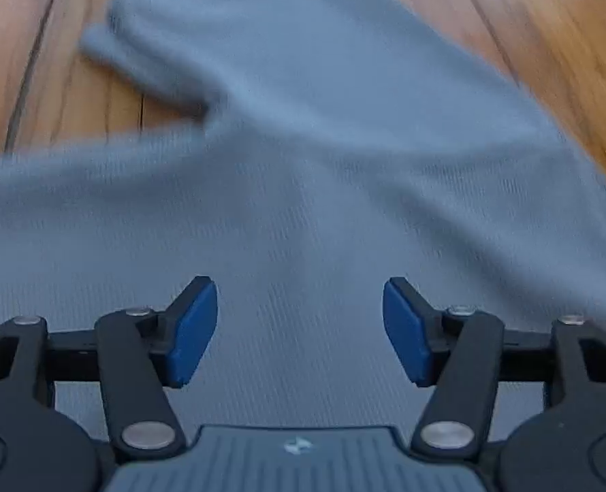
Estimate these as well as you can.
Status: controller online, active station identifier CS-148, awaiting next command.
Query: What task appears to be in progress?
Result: The gripper appears to be positioned to handle the fabric, although the exact task is not clear.
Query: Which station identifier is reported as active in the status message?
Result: CS-148
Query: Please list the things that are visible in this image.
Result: A grey ribbed cloth item, a wooden surface and a black gripper with blue finger pads are visible.
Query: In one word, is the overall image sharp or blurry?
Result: Blurry
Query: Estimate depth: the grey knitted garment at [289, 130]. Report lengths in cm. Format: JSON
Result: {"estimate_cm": 26.6}
